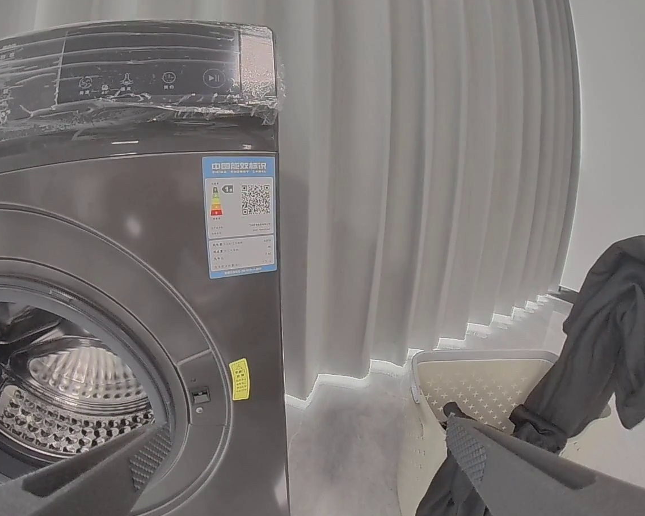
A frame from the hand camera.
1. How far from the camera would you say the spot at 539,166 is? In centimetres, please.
134.1 cm
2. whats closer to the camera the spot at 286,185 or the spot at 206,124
the spot at 206,124
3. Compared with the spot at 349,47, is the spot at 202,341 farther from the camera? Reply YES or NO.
NO
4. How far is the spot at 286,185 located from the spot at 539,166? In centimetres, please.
141.1 cm
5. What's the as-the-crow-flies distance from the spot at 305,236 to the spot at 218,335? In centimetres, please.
50.0 cm
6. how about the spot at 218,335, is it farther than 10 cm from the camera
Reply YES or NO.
YES
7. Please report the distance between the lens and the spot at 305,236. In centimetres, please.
75.4 cm
